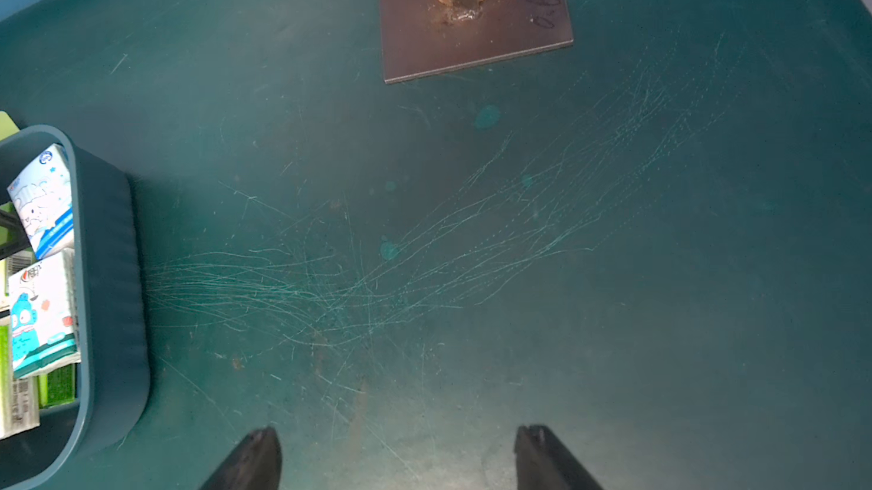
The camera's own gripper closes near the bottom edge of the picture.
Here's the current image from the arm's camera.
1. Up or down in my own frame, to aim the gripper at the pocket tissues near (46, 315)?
The gripper should go down.
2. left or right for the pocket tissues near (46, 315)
Pretty sure it's left.
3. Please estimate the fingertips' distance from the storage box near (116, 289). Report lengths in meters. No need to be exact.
The storage box near (116, 289) is 0.29 m away.
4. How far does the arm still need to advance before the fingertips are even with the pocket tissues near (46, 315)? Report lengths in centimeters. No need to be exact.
Roughly 17 cm.
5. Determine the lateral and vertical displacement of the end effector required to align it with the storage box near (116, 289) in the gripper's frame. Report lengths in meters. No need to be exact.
You'd move 0.21 m left and 0.08 m down.
